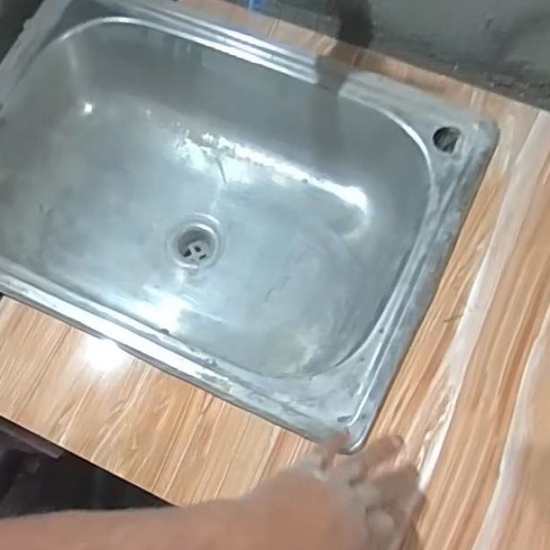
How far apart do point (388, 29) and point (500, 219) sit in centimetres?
25.3

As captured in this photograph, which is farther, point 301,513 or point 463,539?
point 463,539

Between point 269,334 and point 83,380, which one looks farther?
point 269,334

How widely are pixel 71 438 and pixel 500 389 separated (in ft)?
1.367

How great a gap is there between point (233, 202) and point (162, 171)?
111mm

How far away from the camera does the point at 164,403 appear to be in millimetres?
481

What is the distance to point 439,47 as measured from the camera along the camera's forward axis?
669 mm

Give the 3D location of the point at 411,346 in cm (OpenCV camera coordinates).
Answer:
(12.7, 7.6, 53.3)

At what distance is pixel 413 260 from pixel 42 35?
0.506 m

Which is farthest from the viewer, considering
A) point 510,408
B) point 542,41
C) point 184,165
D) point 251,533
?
point 184,165

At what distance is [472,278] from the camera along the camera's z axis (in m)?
0.574

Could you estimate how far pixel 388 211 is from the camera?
69.4 centimetres

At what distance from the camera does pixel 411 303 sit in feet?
1.775

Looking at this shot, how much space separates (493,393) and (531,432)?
4.8cm

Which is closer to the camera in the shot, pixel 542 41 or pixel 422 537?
pixel 422 537

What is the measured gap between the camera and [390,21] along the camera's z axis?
0.674 metres

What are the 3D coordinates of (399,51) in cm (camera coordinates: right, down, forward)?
(12.9, -24.1, 68.8)

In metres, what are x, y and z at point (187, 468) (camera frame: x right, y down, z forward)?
(-0.084, 0.184, 0.456)

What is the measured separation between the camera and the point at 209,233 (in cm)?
70.8

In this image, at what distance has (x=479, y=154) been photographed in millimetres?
624

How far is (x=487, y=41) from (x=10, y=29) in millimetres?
550

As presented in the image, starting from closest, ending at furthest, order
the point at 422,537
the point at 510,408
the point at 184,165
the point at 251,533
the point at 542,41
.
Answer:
the point at 251,533 < the point at 422,537 < the point at 510,408 < the point at 542,41 < the point at 184,165

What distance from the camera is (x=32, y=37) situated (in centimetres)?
64.0
